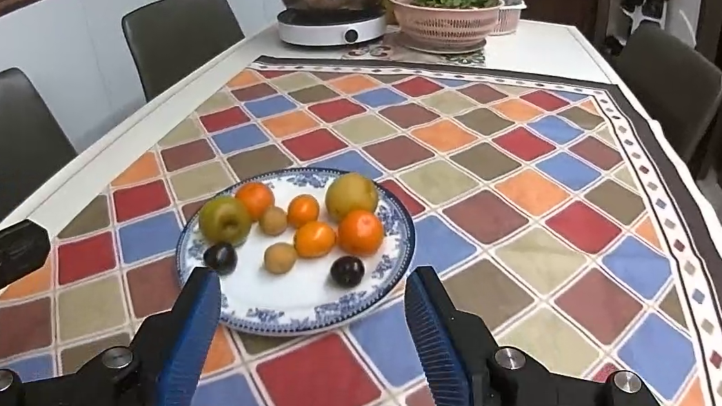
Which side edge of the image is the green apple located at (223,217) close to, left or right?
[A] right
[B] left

[B]

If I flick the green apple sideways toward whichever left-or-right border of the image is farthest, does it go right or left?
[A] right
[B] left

[A]

